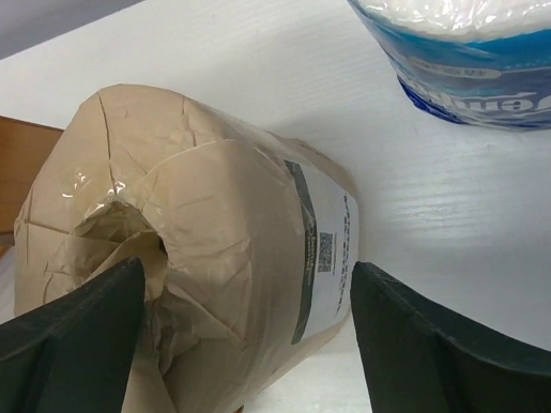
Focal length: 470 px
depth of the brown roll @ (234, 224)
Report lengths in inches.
about 4.9 in
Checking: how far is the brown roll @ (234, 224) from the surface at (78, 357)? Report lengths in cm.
about 5.2 cm
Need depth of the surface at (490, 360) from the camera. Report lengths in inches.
about 2.8 in
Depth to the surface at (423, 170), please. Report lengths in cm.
about 20.8 cm
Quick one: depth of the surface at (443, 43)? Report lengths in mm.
about 109 mm
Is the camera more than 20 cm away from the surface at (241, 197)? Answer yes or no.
no
